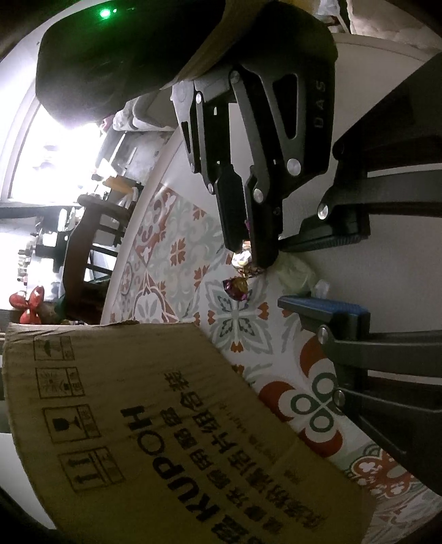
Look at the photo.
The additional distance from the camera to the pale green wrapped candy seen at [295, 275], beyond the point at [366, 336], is 2 inches.
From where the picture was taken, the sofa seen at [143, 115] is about 42 inches away.
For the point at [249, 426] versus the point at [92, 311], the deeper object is the point at [92, 311].
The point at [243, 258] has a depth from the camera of 5 inches.
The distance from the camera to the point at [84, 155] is 109 inches.
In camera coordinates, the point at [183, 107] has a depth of 4 inches.
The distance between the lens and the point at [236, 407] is 4 inches.
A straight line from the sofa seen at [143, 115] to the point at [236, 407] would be 66 inches long.
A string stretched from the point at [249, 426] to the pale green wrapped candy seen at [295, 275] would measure 4 inches.
